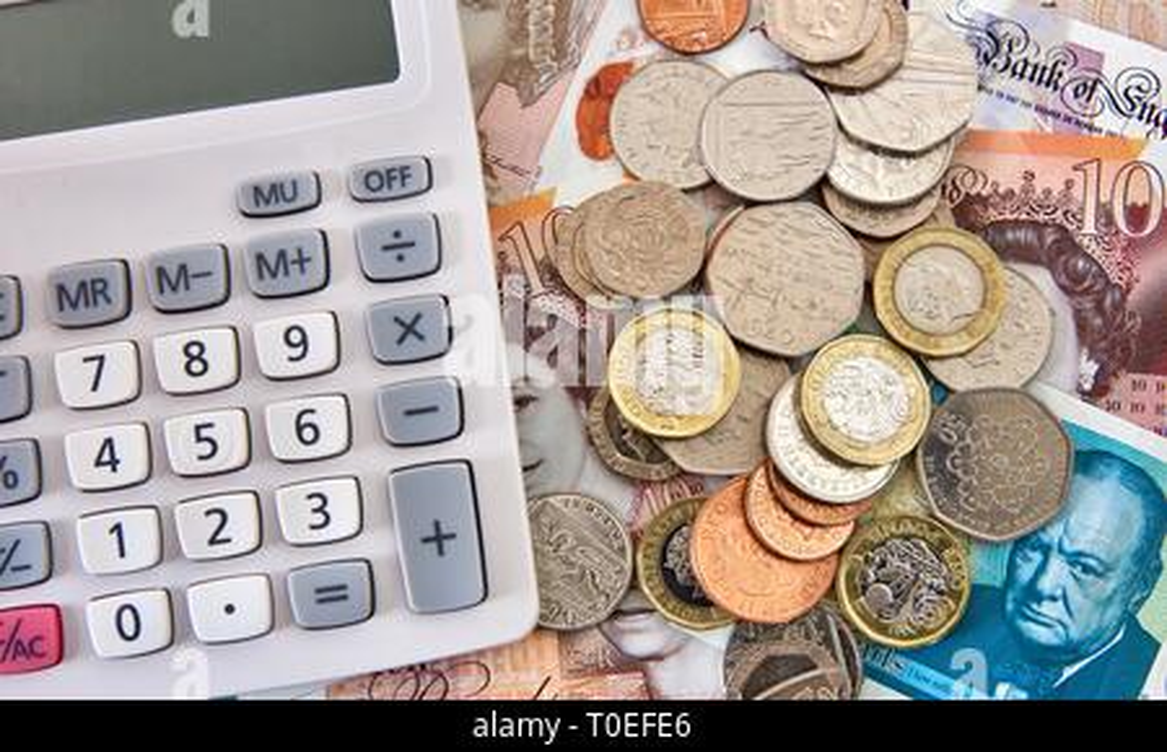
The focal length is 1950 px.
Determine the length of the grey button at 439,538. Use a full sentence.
The overall length of the grey button at 439,538 works out to 0.024 metres.
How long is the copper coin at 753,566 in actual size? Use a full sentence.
Based on the photo, the length of the copper coin at 753,566 is estimated at 0.025 metres.
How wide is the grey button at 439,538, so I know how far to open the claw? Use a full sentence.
A gripper closing on the grey button at 439,538 needs an opening of about 0.013 metres.
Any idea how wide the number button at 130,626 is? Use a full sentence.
Measured across, the number button at 130,626 comes to 0.014 metres.
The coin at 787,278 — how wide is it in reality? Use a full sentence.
The physical width of the coin at 787,278 comes out to 0.028 metres.
